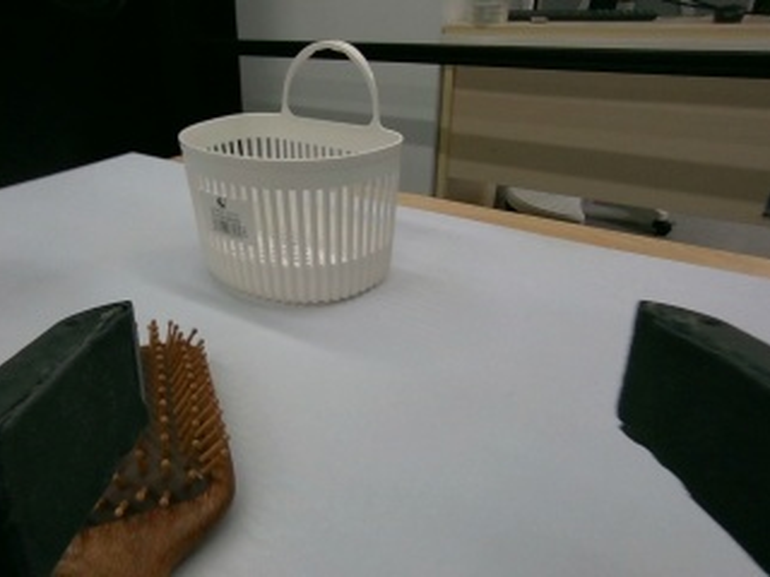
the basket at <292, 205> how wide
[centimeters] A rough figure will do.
14 cm wide.
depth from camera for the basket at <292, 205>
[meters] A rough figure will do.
Roughly 0.32 m from the viewpoint.
